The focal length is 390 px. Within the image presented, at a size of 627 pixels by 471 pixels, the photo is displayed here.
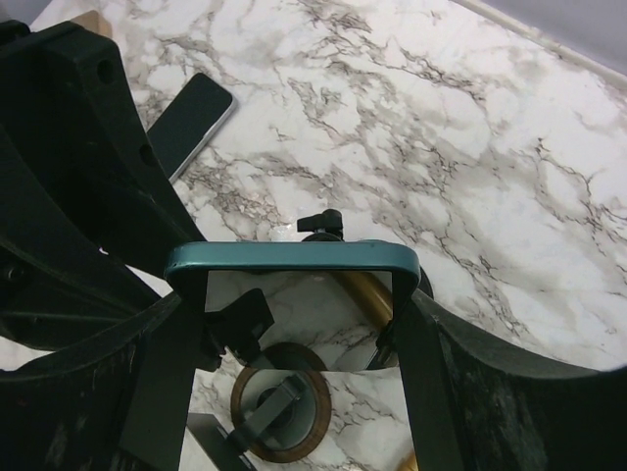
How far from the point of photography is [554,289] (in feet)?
1.030

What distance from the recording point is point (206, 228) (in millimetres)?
406

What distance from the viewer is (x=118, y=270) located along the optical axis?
0.136 metres

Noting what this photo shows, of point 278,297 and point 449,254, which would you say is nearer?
point 278,297

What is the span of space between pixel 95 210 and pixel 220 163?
28.8 centimetres

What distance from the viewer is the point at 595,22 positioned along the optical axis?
12.93 inches

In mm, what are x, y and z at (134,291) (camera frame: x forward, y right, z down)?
(142, -68, 20)

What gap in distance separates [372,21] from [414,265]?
394 mm

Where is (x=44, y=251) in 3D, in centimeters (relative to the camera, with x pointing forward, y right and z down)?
(11.2, -8.0, 0.4)

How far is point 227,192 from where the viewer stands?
0.409m

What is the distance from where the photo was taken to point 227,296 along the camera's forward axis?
4.65 inches

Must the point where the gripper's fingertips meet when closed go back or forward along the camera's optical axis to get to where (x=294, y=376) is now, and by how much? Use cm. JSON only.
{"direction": "forward", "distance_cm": 19.0}

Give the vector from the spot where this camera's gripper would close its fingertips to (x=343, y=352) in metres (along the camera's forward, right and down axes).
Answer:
(0.012, 0.018, 0.029)

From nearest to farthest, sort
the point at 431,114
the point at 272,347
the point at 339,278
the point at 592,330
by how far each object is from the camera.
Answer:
the point at 339,278, the point at 272,347, the point at 592,330, the point at 431,114

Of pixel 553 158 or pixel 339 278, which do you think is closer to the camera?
pixel 339 278

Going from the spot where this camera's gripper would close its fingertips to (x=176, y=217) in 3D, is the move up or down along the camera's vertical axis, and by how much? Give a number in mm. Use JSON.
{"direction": "up", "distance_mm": 28}

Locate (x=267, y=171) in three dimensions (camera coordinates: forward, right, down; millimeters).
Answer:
(403, -50, -69)

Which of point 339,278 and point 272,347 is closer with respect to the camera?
point 339,278

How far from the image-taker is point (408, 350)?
0.123 m

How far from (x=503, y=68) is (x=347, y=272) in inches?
14.01

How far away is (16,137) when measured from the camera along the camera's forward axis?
0.110 metres

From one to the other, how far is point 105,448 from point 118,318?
3.08 inches

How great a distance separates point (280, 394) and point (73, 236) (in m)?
0.246

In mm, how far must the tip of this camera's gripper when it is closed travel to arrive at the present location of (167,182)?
69

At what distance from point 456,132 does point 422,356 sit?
307 millimetres

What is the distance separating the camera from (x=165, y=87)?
1.517 ft

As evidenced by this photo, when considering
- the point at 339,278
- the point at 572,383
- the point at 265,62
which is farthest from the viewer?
the point at 265,62
